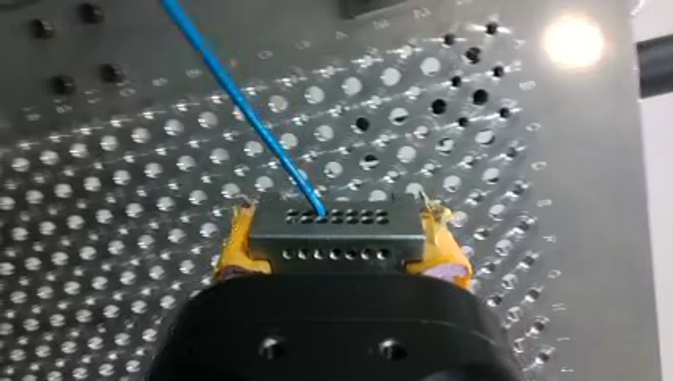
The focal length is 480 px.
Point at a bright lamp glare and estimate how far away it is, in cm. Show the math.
Position in the image: (573, 42)
Edge pixels: (543, 41), (603, 41)
Apparent span = 603 - 543 = 60 px
Physical span ≈ 2.9 cm
Distance from the camera = focal length × physical span / apparent span = 480 × 2.9 / 60 = 23.2 cm
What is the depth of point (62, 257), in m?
0.293
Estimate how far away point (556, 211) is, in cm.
26.9
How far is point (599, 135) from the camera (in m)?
0.254
